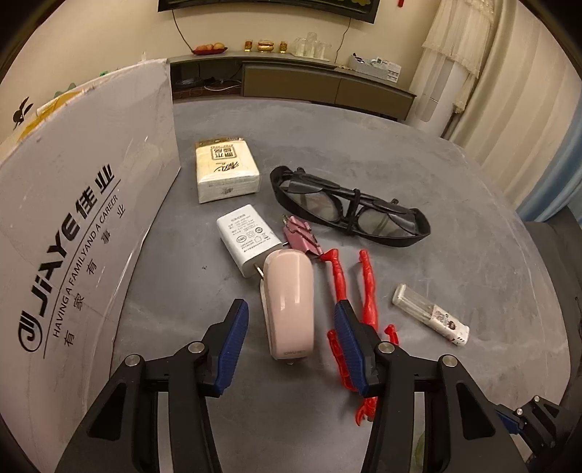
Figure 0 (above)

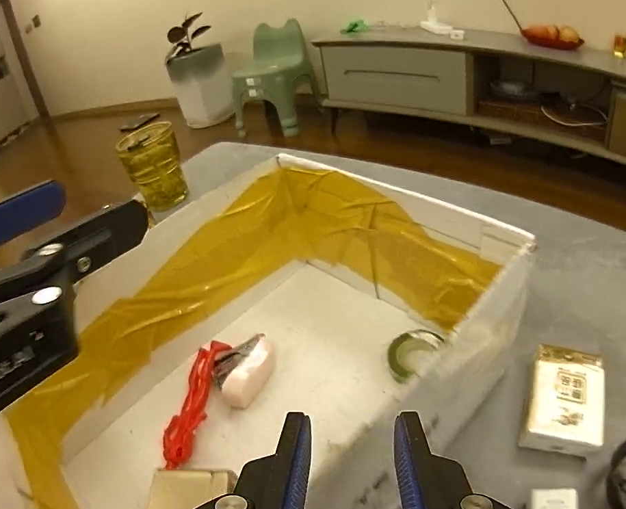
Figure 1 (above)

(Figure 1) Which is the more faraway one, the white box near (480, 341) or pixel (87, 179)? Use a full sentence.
Comparing pixel (87, 179) and the white box near (480, 341), the more distant object is pixel (87, 179).
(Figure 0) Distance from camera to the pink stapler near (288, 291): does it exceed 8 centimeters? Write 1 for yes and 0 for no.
1
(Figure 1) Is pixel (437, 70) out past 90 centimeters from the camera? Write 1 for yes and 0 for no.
1
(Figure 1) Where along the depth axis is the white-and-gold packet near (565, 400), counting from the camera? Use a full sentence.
In camera coordinates, the white-and-gold packet near (565, 400) has a depth of 22.4 centimeters.
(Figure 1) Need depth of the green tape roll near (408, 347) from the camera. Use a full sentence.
The estimated depth of the green tape roll near (408, 347) from the camera is 30.7 centimeters.
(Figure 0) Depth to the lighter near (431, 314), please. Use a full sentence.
Looking through the camera, the lighter near (431, 314) is about 14.2 centimeters away.
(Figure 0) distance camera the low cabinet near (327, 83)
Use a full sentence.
The scene depth at the low cabinet near (327, 83) is 107.7 centimeters.
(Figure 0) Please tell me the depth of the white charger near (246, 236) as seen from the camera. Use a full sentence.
The white charger near (246, 236) appears at a camera distance of 14.4 centimeters.
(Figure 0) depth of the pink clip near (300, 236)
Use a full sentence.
The distance between the lens and the pink clip near (300, 236) is 16.1 centimeters.
